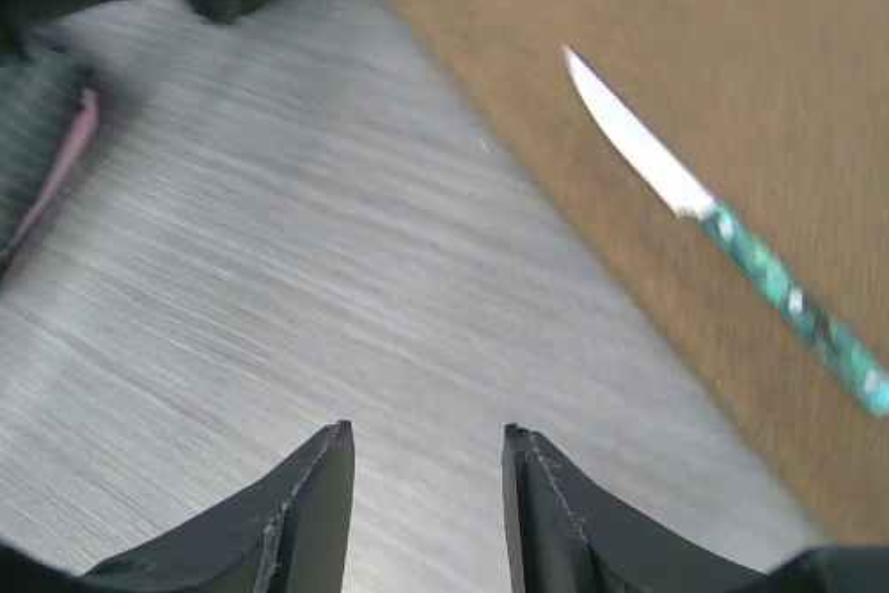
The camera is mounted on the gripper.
### Fingertips: closer than 0.1 meters to the teal speckled handle? Return a boolean.
False

### Work out how far left or right the cloth at pixel 824,80 is from the claw. I need it in m. Round it.
Right: 0.18 meters

### Question for the scene: gripper goes 0.09 meters ahead in its facing direction — is the cloth at pixel 824,80 still beyond it? Return a boolean.
True

